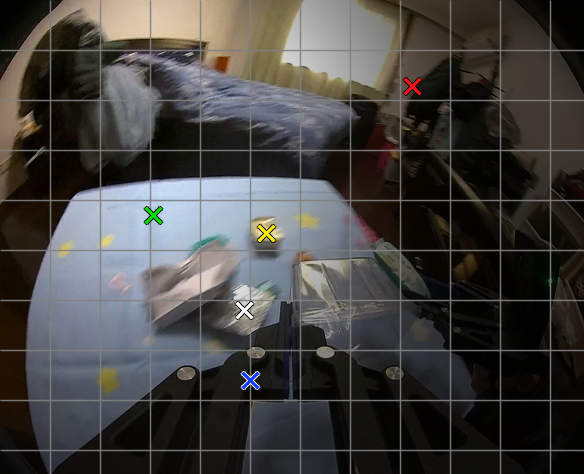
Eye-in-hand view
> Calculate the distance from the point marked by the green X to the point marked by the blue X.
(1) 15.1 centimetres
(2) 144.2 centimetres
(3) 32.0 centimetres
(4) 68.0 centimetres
3
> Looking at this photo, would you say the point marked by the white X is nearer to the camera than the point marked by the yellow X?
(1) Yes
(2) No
1
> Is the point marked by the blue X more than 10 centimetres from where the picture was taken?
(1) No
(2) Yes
1
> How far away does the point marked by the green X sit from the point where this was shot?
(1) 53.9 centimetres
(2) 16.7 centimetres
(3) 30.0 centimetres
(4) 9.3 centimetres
3
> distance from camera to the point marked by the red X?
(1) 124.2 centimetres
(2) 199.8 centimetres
2
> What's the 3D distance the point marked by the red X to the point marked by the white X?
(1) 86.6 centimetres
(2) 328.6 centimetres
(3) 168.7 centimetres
2
